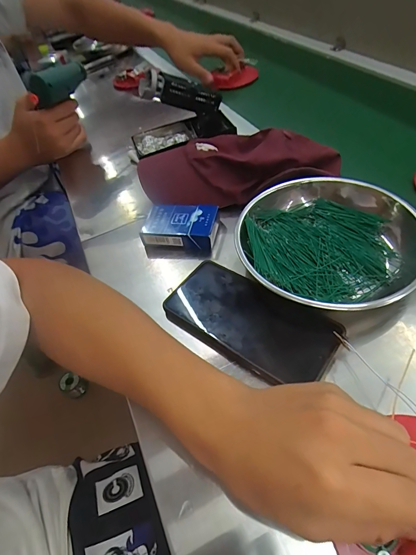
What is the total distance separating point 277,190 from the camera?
390 mm

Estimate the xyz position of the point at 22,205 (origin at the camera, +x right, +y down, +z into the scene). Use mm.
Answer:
(-436, -170, 743)

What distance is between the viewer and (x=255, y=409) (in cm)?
20.0

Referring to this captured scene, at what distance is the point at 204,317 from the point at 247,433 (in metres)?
0.13

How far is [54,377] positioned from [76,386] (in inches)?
3.04

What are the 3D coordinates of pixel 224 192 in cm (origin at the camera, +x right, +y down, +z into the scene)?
(2.2, -11.2, 41.4)

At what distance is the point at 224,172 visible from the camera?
42.1cm

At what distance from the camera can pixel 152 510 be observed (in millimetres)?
319

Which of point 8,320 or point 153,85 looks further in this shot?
point 153,85

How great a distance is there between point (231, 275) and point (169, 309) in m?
0.07

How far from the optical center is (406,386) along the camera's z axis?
252 millimetres

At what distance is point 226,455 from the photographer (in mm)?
201

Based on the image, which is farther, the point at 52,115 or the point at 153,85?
the point at 52,115

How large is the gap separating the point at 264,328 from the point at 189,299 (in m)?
0.08

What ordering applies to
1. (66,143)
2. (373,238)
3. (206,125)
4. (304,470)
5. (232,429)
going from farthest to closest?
(66,143) > (206,125) > (373,238) > (232,429) > (304,470)

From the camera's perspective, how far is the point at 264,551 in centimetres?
43.0

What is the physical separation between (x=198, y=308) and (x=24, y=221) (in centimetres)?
60.3

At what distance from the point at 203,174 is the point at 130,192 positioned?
324mm

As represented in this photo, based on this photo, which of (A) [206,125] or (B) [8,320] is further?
(A) [206,125]

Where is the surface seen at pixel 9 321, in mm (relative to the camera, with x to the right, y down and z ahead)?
(-162, 36, 258)

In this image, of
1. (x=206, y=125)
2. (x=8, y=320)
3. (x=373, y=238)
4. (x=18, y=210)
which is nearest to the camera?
(x=8, y=320)

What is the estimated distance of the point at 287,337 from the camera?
28.8cm

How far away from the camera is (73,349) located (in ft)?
0.90
